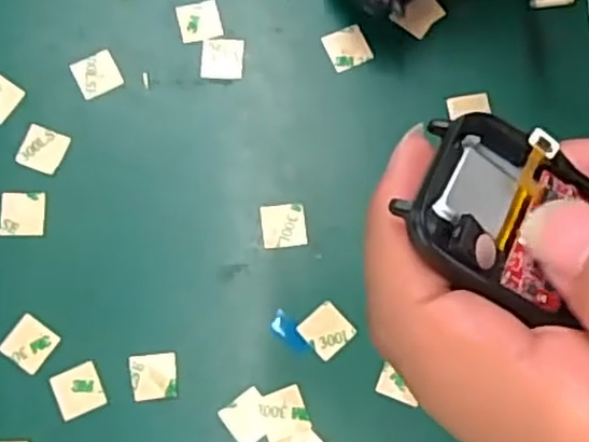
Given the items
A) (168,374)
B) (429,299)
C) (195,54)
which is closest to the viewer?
(429,299)

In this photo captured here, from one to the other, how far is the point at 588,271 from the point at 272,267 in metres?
0.145

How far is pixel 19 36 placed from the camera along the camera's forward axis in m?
0.287

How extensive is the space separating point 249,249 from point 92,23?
106 millimetres

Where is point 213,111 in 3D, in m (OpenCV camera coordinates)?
(-0.030, -0.040, 0.279)

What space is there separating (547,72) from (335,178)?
3.58 inches

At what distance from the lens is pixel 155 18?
28.7cm

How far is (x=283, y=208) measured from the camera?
0.888ft

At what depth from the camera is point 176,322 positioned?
263 millimetres

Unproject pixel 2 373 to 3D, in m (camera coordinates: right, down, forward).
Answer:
(-0.099, 0.052, 0.262)

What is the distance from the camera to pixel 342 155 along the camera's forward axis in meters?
0.275

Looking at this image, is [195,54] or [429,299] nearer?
[429,299]

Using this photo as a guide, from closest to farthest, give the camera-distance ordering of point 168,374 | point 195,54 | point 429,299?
point 429,299 → point 168,374 → point 195,54

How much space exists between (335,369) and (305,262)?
3.9 centimetres

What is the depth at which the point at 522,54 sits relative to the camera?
28.2cm

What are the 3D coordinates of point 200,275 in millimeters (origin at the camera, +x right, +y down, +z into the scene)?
(-33, 19, 267)

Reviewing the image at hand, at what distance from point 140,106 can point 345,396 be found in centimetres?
12.9

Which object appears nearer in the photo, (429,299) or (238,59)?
(429,299)

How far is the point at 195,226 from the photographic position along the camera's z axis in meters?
0.271

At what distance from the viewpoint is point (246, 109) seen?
0.279m

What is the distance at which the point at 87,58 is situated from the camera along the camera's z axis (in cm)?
28.5
